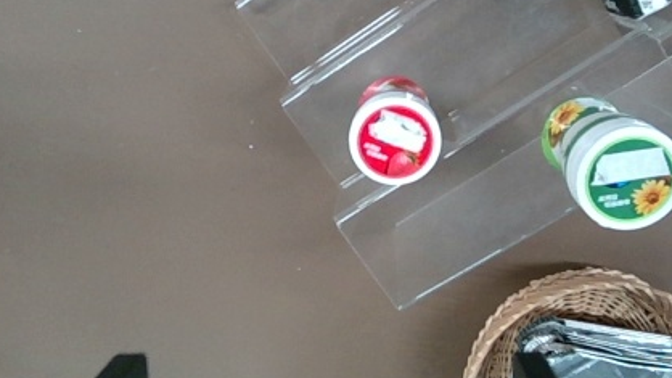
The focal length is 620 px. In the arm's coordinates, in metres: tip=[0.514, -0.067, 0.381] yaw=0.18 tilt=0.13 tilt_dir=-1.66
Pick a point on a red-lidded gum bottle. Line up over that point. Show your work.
Red-lidded gum bottle: at (393, 132)
Where the gripper would land: (369, 140)
Gap right in the picture ≈ 0.014 m
Gap up in the picture ≈ 0.005 m
Picture right, in the arm's axes = (cos(yaw), sin(yaw)) = (cos(0.18), sin(0.18)) = (0.984, 0.179)
Picture up, in the arm's axes = (-sin(yaw), cos(yaw)) = (-0.179, 0.984)
Move = gap right * picture right + gap up * picture up = 0.014 * (0.984, 0.179) + 0.005 * (-0.179, 0.984) = (0.013, 0.007) m
New position = tip + move = (0.514, -0.067) + (0.013, 0.007) = (0.527, -0.060) m
Distance to move = sqrt(0.013^2 + 0.007^2) = 0.015 m
Lined up to begin with (within 0.02 m)? 0.015 < 0.02, so yes
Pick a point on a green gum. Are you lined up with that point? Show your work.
Green gum: at (619, 173)
Where the gripper would land: (369, 140)
Gap right in the picture ≈ 0.126 m
Gap up in the picture ≈ -0.003 m
Picture right, in the arm's axes = (cos(yaw), sin(yaw)) = (cos(0.18), sin(0.18)) = (0.984, 0.179)
Picture up, in the arm's axes = (-sin(yaw), cos(yaw)) = (-0.179, 0.984)
Move = gap right * picture right + gap up * picture up = 0.126 * (0.984, 0.179) + (-0.003) * (-0.179, 0.984) = (0.125, 0.020) m
New position = tip + move = (0.514, -0.067) + (0.125, 0.020) = (0.639, -0.047) m
Distance to move = sqrt(0.125^2 + 0.020^2) = 0.127 m
Lined up (within 0.02 m)? 0.127 >= 0.02, so no
